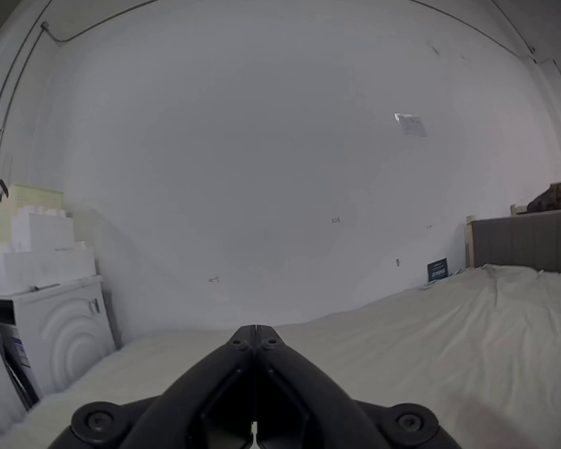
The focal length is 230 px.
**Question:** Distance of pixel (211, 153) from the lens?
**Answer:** 109.9 centimetres

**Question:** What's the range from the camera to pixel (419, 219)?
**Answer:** 119.9 centimetres

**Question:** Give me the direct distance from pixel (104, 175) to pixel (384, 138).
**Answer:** 166.5 centimetres

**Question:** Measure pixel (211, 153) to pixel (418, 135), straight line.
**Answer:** 127.9 centimetres

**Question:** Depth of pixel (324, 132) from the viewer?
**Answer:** 116.6 centimetres

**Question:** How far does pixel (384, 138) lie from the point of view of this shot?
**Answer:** 120.6 centimetres

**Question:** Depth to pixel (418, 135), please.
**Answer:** 123.8 centimetres

